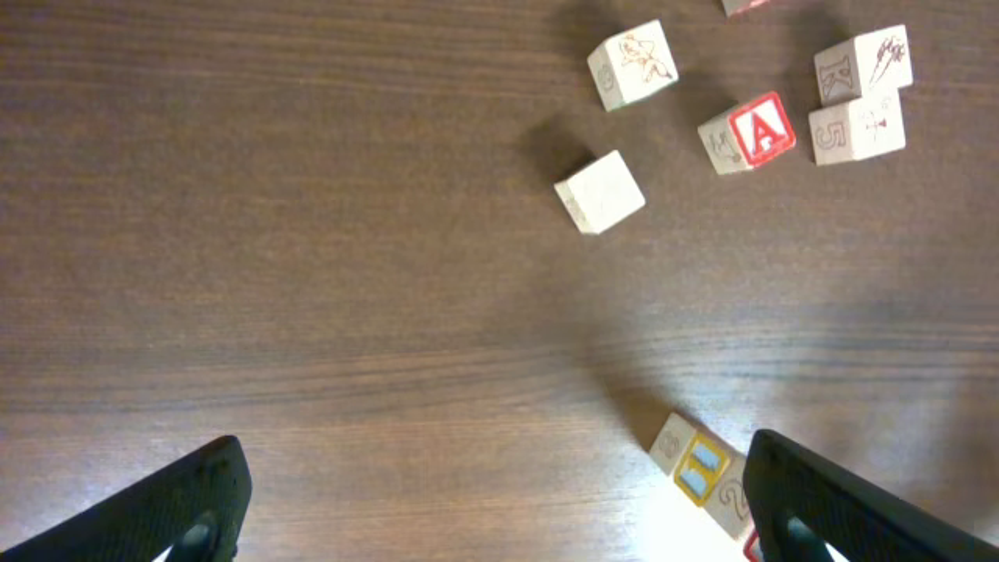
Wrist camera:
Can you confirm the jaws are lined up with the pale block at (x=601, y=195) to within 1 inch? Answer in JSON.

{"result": false}

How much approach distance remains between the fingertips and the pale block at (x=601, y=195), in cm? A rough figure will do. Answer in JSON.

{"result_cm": 17}

